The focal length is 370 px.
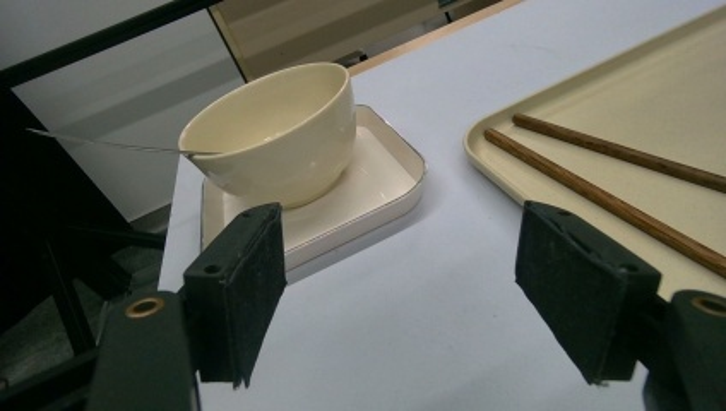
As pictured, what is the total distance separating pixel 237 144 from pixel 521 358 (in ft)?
0.785

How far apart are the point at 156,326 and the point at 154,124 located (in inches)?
57.22

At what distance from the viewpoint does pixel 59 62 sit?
88.8cm

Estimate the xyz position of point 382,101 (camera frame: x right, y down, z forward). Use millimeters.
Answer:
(18, -99, 356)

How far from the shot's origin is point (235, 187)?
0.227 m

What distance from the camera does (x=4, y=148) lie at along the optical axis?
0.985 metres

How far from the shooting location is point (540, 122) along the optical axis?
0.793ft

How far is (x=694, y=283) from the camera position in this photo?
14.4 centimetres

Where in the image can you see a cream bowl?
[274,137]

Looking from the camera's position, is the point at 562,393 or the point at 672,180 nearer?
the point at 562,393

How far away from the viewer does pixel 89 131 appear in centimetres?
124.1

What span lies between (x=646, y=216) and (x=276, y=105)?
25.2cm

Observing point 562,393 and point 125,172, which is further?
point 125,172

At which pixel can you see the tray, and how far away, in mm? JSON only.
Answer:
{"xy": [617, 103], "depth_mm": 242}

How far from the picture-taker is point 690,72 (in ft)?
0.800

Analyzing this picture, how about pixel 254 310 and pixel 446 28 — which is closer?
pixel 254 310

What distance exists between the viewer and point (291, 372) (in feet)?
0.562

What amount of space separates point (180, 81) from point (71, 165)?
0.424 m

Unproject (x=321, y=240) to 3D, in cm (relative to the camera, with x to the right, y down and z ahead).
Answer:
(-2.4, 2.0, 21.3)
